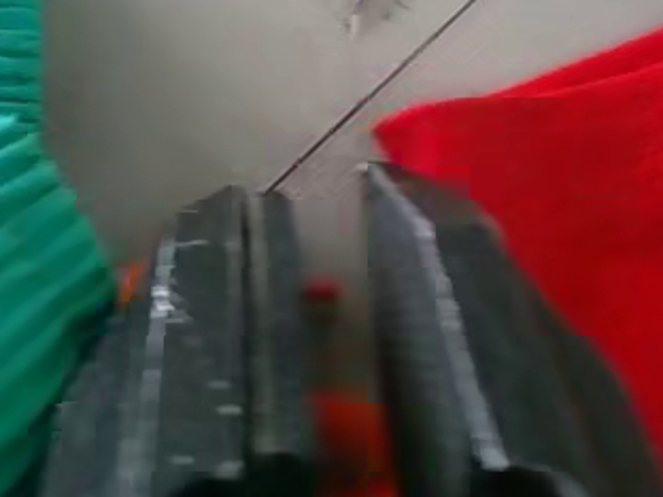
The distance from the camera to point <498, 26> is 12.5 cm.
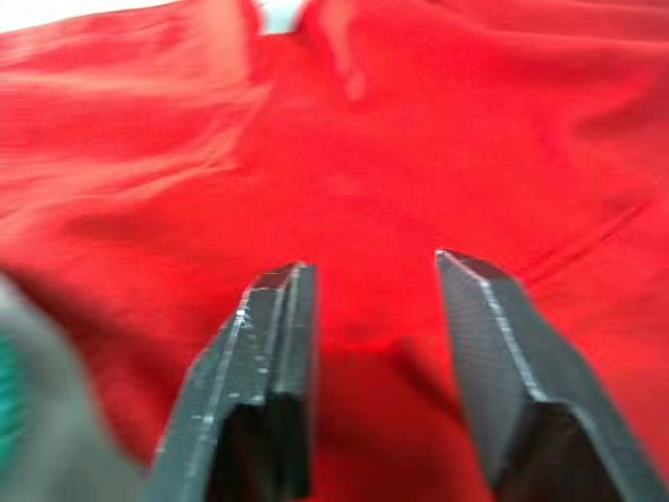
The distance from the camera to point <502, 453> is 6.2 cm.
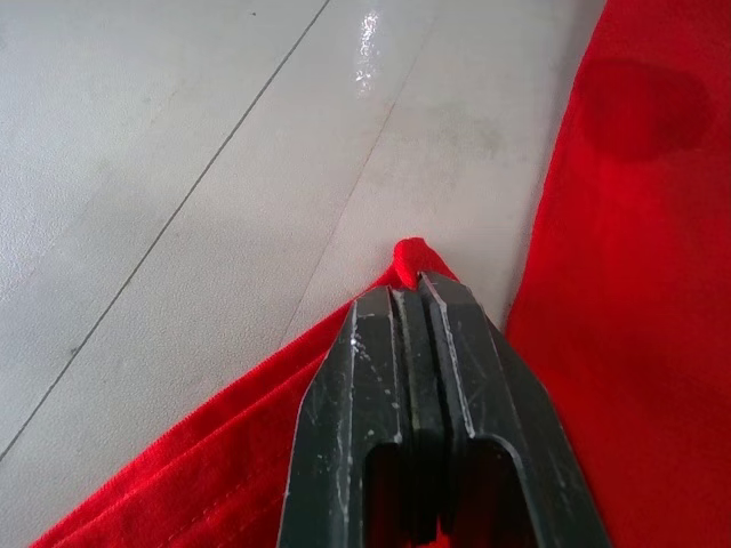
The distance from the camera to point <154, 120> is 13.6 cm.
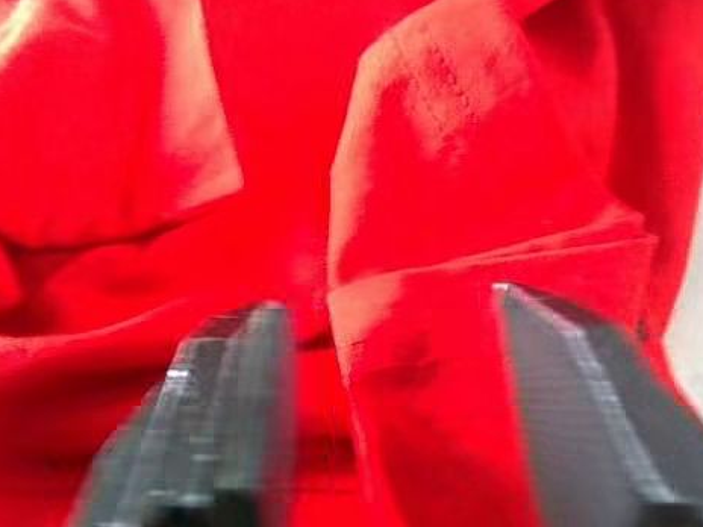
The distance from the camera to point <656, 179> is 13.8 cm.
